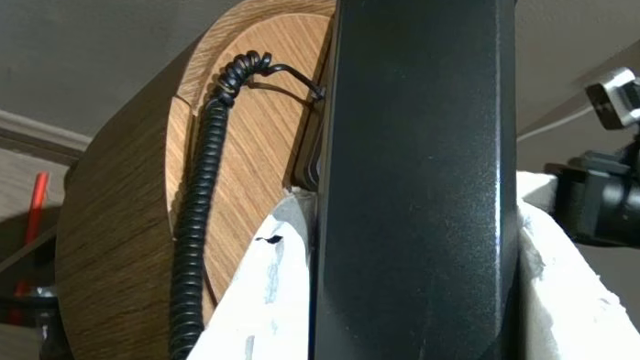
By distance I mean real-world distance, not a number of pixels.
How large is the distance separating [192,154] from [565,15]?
521mm

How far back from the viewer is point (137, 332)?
1.135 ft

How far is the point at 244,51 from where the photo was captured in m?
0.420

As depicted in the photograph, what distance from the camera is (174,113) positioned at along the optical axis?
0.354 metres

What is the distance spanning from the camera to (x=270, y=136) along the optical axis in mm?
411

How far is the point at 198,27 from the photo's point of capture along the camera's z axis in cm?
66.3

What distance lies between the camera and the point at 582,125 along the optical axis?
923 mm

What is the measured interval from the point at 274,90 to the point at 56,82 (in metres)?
0.428

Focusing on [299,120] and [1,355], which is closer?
[299,120]

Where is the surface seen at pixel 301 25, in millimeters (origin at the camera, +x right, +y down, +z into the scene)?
(-12, -117, 475)

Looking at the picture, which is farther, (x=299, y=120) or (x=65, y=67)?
(x=65, y=67)

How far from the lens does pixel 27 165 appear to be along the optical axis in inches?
34.18

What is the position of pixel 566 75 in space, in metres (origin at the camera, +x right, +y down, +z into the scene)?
(0.332, -0.139, 0.800)

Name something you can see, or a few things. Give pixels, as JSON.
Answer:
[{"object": "phone handset", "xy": [419, 180]}]

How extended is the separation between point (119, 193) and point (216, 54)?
0.351 ft

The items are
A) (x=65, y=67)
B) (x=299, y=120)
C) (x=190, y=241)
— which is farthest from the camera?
(x=65, y=67)

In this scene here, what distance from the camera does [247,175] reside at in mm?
385

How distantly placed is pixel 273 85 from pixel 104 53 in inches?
13.67
